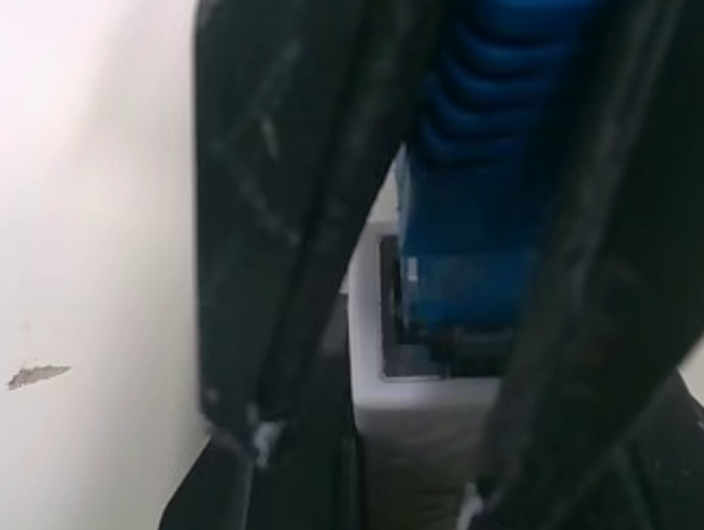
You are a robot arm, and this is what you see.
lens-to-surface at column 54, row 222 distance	123 mm
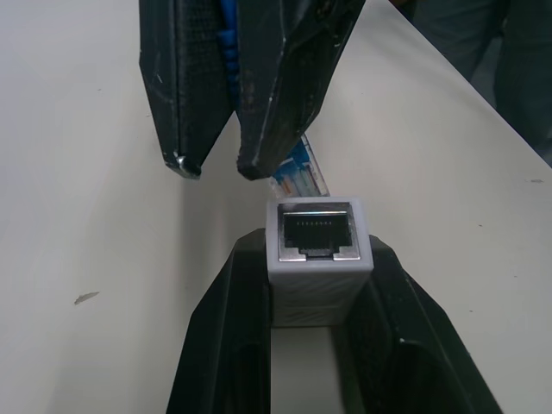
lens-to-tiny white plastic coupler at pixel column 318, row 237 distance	71 mm
